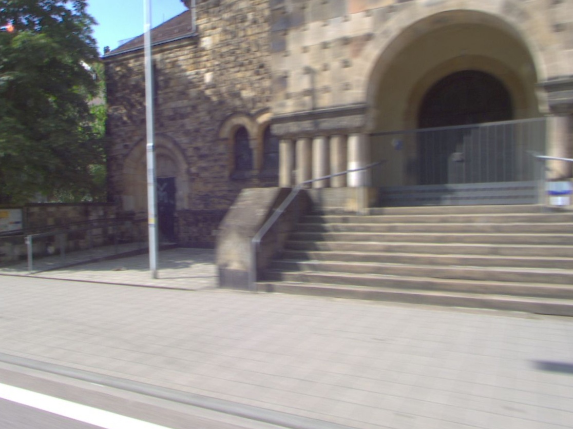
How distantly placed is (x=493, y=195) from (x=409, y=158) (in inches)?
69.4

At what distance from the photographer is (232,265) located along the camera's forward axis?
30.3ft

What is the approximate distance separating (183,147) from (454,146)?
9.16 meters

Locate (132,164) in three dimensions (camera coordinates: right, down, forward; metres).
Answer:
(-5.66, -1.79, 17.93)

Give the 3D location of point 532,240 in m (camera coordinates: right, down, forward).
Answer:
(3.88, 0.40, 8.83)

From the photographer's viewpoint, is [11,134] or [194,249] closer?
[11,134]

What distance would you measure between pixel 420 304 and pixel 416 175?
4.16 m

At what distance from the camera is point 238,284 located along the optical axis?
9.15m

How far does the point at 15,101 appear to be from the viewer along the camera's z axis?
13478mm

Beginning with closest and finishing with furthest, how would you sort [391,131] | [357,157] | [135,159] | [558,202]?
[558,202]
[357,157]
[391,131]
[135,159]

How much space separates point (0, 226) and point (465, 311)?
40.8ft

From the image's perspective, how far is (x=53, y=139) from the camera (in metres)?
13.2

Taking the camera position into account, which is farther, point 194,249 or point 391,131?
point 194,249

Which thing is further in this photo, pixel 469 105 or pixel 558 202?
pixel 469 105

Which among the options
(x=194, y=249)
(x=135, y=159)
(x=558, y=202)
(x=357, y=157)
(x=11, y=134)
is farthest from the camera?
(x=135, y=159)

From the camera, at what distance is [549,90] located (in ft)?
31.4

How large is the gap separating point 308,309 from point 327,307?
33 centimetres

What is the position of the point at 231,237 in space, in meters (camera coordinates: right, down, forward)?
(-1.01, 0.40, 9.19)

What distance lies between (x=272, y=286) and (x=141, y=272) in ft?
13.1

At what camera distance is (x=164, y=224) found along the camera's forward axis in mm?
17871

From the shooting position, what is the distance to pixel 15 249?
14154mm

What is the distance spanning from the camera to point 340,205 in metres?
11.1

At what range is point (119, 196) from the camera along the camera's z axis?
1818cm
